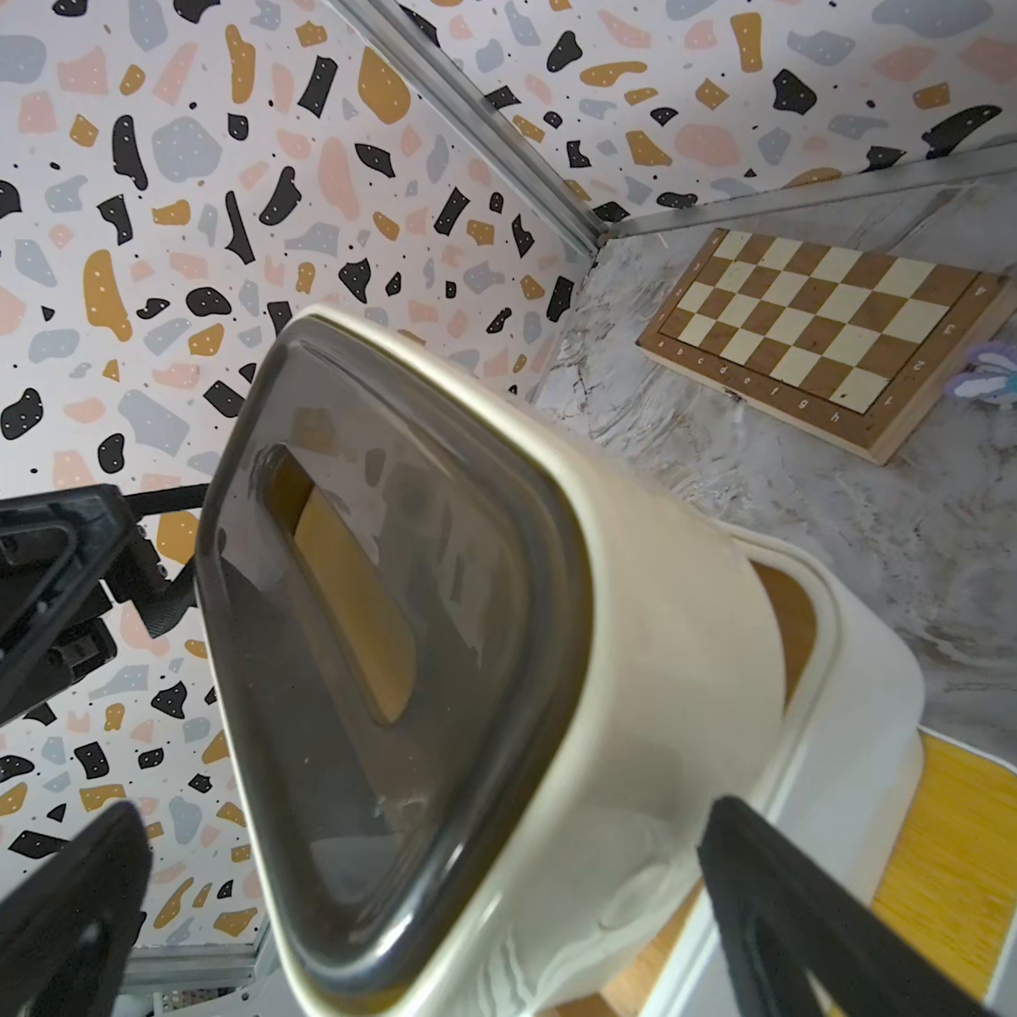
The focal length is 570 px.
What is the length of the wooden chessboard at its widest or tallest, whichever is longer? Answer in centimetres. Format: JSON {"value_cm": 23.3}
